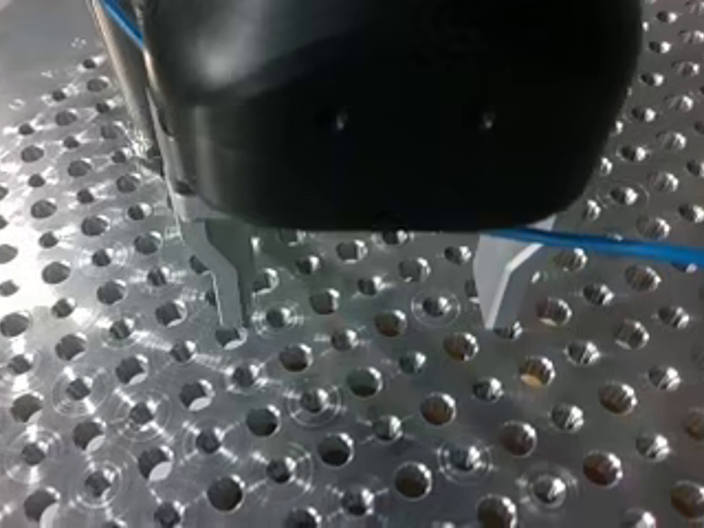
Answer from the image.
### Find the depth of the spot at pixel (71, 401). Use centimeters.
About 17.4 centimeters

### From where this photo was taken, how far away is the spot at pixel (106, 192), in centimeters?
About 22.0 centimeters

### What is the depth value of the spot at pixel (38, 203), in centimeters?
About 21.8 centimeters

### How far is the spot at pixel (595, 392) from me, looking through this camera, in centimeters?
About 17.3 centimeters

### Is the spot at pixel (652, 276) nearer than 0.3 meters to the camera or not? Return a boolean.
True

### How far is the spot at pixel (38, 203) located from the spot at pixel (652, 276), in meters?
About 0.191 meters

